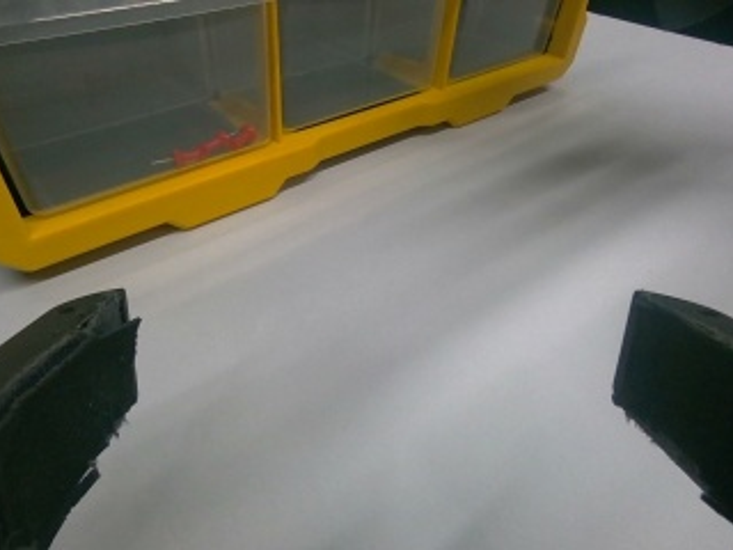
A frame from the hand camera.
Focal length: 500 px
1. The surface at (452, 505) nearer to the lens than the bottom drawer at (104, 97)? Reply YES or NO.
YES
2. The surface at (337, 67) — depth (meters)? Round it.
Roughly 0.26 meters from the viewpoint.
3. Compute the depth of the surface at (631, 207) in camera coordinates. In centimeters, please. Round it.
Depth: 28 centimeters.
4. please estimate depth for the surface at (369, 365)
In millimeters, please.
Approximately 185 millimeters.
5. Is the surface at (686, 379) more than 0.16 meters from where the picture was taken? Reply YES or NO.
NO
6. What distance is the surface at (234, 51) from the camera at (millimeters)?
It's roughly 213 millimeters from the lens.
